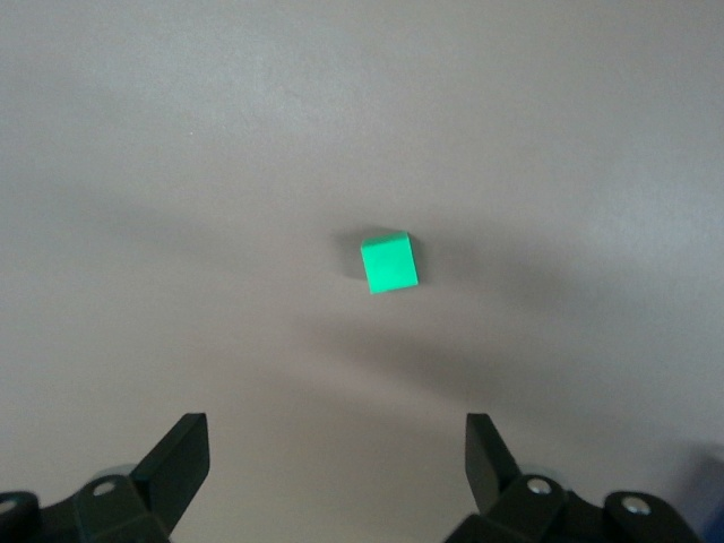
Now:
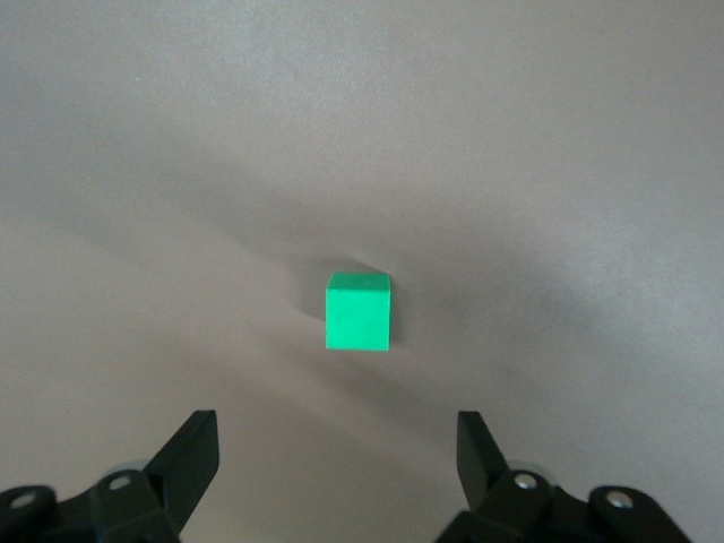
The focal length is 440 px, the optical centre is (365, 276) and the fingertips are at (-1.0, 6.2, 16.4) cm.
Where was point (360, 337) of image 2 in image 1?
[394, 278]
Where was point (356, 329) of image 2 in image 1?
[390, 273]
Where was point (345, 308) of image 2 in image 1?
[378, 257]
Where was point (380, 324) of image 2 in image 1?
[407, 264]
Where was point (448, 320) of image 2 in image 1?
[460, 259]
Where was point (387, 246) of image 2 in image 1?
[400, 209]
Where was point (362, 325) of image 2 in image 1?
[393, 268]
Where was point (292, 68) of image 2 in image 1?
[298, 95]
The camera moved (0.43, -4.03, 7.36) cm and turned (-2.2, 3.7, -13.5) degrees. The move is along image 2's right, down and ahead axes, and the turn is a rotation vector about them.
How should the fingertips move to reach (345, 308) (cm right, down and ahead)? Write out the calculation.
Same point in image 1: (378, 257)
Lens distortion: small
Corrected for the turn = (378, 257) rotated by (2.2, -3.7, 13.5) degrees = (356, 240)
Shift in y = 240 - 308 = -68 px
Pixels from centre = 240 - 276 = -36 px
Depth = (focal length * move down - pixels from centre * move ahead) / shift = (440 * (-4.03) - (-36) * 7.36) / (-68) = (-1773.2 - (-264.96)) / (-68) = -1508.24 / (-68) = 22.2 cm
Right of the camera = (x - centre x) * depth / focal length = (345 - 365) * 22.2 / 440 = -1.0 cm
Down from the camera = (y - centre y) * depth / focal length = (308 - 276) * 22.2 / 440 = 1.6 cm
From the fingertips = (right, down, depth) - fingertips = (-1.0, 1.6, 22.2) - (-1.0, 6.2, 16.4) = (0.0, -4.6, 5.8) cm
Between the fingers? no
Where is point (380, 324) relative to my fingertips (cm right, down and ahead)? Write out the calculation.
Same point in image 1: (407, 264)
Lens distortion: small
Corrected for the turn = (407, 264) rotated by (2.2, -3.7, 13.5) degrees = (382, 254)
Shift in y = 254 - 324 = -70 px
Pixels from centre = 254 - 276 = -22 px
Depth = (focal length * move down - pixels from centre * move ahead) / shift = (440 * (-4.03) - (-22) * 7.36) / (-70) = (-1773.2 - (-161.92)) / (-70) = -1611.28 / (-70) = 23.0 cm
Right of the camera = (x - centre x) * depth / focal length = (380 - 365) * 23.0 / 440 = 0.8 cm
Down from the camera = (y - centre y) * depth / focal length = (324 - 276) * 23.0 / 440 = 2.5 cm
From the fingertips = (right, down, depth) - fingertips = (0.8, 2.5, 23.0) - (-1.0, 6.2, 16.4) = (1.8, -3.7, 6.6) cm
Between the fingers? no
